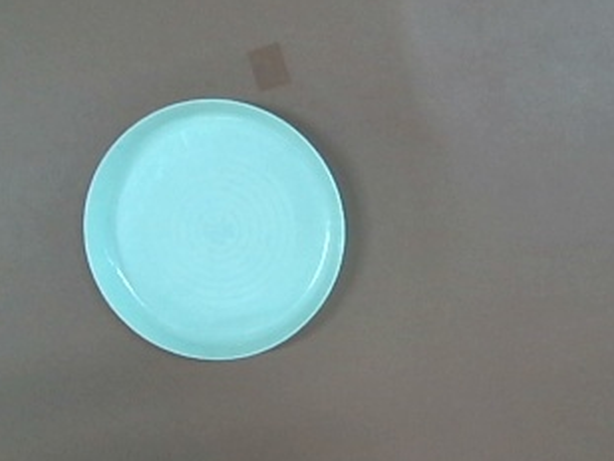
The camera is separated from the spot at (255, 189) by 0.562 m.
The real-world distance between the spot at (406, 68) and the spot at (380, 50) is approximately 0.022 m.
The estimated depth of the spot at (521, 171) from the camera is 0.546 m.
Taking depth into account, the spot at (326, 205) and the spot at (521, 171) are 0.142 m apart.
